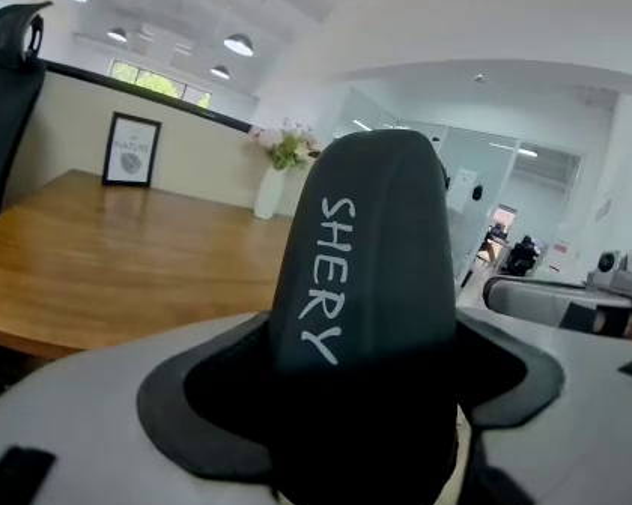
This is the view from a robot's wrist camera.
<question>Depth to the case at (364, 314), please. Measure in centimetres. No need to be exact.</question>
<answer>9</answer>
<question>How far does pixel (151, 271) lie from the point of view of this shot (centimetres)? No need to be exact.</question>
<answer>37</answer>
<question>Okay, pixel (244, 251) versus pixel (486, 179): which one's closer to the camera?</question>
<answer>pixel (244, 251)</answer>
